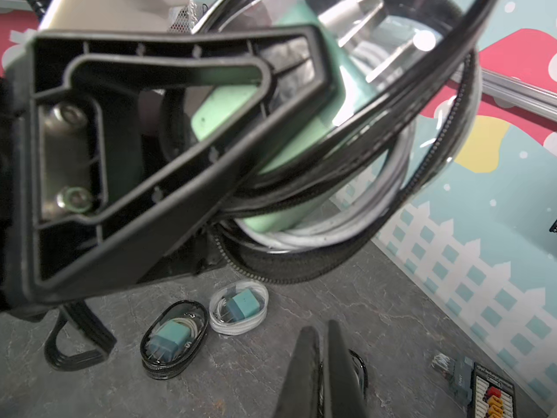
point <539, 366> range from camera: 49.7 cm
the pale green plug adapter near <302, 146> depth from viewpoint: 6.8 cm
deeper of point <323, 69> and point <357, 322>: point <357, 322>
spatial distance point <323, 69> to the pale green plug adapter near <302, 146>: 1.7 cm
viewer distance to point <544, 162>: 41.4 cm
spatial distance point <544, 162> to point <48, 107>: 59.1 cm
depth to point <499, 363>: 55.8 cm
